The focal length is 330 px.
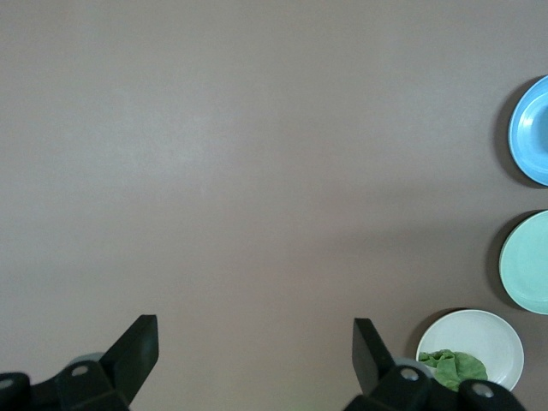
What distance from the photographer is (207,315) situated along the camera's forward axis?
2.098ft

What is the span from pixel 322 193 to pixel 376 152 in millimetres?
120

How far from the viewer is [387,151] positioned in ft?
1.941

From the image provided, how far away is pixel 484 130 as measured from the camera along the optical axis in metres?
0.584

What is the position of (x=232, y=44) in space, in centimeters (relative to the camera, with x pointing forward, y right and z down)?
(57.0, -7.6, -28.5)

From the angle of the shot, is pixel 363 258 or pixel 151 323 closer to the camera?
pixel 151 323

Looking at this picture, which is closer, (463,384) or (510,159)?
(463,384)

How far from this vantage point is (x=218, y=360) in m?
0.652

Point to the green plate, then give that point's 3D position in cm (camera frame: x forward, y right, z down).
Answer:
(530, 261), at (60.0, 46.3, 9.6)

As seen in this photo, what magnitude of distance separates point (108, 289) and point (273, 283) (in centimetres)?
31.9

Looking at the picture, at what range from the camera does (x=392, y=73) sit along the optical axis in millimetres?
573

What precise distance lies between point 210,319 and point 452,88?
24.09 inches

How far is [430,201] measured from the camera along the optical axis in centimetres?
60.3

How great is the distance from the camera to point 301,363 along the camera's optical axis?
65.0 centimetres

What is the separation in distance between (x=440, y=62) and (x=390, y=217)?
0.925 ft

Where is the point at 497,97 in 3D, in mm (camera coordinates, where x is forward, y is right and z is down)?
(576, 388, -196)

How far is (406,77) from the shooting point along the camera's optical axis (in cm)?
57.4

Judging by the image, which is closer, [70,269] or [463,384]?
[463,384]
